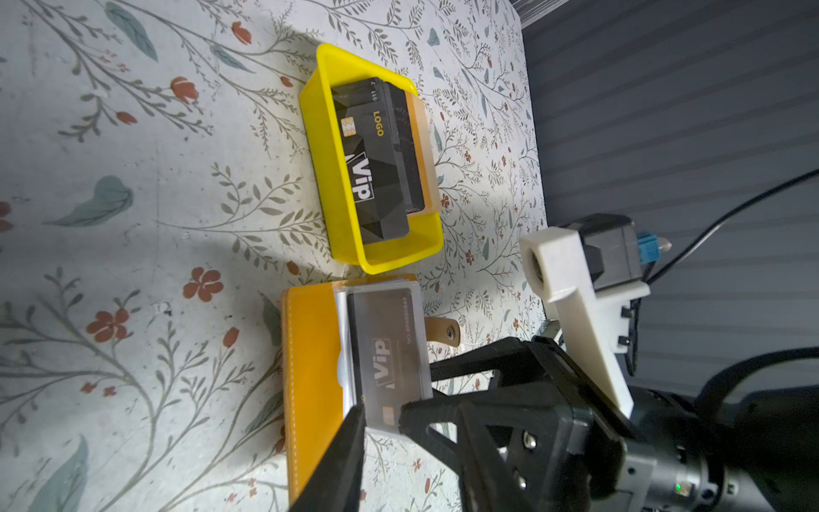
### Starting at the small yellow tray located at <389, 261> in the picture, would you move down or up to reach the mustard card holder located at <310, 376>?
down

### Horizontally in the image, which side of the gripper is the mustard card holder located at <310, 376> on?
left

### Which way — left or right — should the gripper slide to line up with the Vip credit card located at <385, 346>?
left

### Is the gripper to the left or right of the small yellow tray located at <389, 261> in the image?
right

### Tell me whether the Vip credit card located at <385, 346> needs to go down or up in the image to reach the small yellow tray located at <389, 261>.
up

